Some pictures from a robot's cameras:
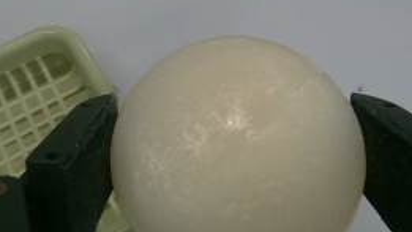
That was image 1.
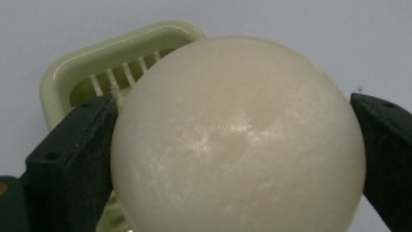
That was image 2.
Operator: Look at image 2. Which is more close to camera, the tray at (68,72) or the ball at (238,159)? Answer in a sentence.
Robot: Comparing the tray at (68,72) and the ball at (238,159), the smaller distance from the camera belongs to the ball.
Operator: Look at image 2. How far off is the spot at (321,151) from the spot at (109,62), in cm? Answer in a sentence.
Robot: From the spot at (109,62) to the spot at (321,151) it is 12.1 centimetres.
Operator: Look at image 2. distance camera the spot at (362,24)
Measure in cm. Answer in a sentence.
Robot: The picture puts the spot at (362,24) at a depth of 22.0 centimetres.
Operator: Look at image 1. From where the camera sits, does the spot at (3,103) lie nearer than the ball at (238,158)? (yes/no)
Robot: No.
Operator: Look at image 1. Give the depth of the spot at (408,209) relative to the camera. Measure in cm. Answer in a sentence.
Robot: The distance from the camera to the spot at (408,209) is 7.8 centimetres.
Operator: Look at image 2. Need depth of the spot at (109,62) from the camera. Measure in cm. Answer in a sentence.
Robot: The scene depth at the spot at (109,62) is 16.8 centimetres.
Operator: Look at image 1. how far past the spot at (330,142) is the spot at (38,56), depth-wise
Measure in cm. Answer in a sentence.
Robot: The depth offset of the spot at (38,56) relative to the spot at (330,142) is 10.2 centimetres.
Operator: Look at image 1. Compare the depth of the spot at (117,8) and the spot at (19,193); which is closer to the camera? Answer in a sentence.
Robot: For the spot at (117,8) versus the spot at (19,193), closer to the camera is the spot at (19,193).
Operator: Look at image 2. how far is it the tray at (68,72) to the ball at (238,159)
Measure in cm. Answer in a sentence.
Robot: The tray at (68,72) and the ball at (238,159) are 11.6 centimetres apart.
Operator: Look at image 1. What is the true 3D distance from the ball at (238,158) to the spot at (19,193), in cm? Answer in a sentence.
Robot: The 3D distance between the ball at (238,158) and the spot at (19,193) comes to 4.4 centimetres.
